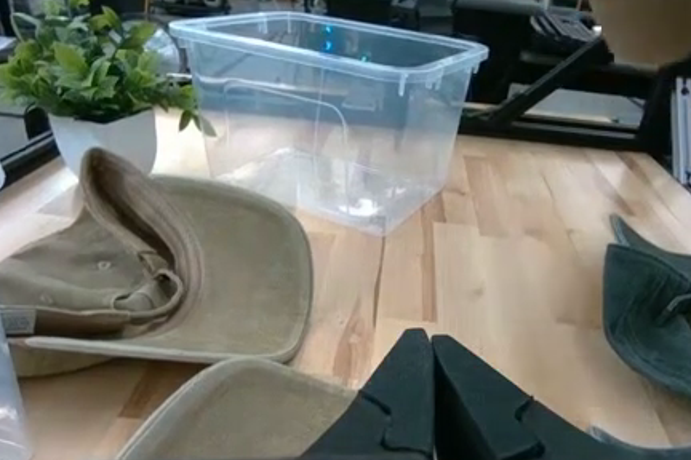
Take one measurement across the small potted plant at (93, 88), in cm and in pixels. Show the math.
Actual span ≈ 14.9 cm
Edges: (55, 139), (144, 22)
Apparent span = √((144 - 55)² + (139 - 22)²) = 147 px
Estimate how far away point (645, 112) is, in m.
0.90
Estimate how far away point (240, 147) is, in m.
0.55
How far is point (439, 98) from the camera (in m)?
0.49
